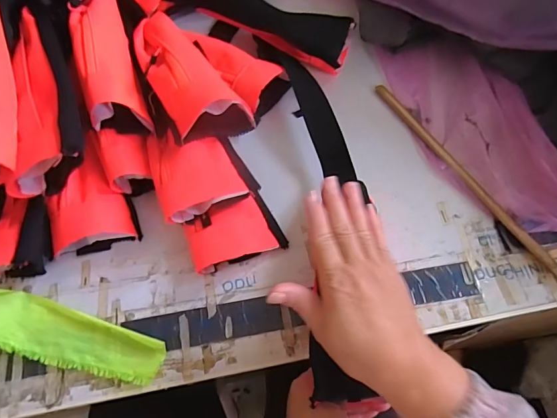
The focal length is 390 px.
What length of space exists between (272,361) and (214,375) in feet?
0.20

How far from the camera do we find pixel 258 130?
0.54 meters

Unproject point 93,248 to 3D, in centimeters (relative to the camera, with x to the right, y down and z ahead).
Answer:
(-21.3, 4.6, 46.9)

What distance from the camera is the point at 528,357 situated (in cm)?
109.0

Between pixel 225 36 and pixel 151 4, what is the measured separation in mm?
124

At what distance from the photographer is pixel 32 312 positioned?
0.44m

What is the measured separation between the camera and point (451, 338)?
0.64 m

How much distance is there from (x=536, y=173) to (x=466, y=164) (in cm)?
8.0

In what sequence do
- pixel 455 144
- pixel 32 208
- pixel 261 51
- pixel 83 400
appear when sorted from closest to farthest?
pixel 83 400
pixel 32 208
pixel 455 144
pixel 261 51

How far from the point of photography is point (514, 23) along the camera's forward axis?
46.0 centimetres

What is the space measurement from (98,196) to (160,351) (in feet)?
0.60

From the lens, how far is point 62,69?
1.395ft

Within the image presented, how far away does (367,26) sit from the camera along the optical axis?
0.55m

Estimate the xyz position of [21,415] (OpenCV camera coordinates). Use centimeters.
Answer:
(-25.3, 20.4, 40.3)

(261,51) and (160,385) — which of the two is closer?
(160,385)

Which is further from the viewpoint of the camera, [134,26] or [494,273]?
[134,26]

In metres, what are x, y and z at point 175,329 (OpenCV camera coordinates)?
(-0.109, 0.128, 0.426)

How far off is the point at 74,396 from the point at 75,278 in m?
0.12

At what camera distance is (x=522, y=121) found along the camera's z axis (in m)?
0.47

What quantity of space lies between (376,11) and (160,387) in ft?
1.78

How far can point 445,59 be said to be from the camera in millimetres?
542

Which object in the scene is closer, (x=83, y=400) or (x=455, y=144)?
(x=83, y=400)

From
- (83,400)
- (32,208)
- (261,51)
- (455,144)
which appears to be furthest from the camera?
(261,51)
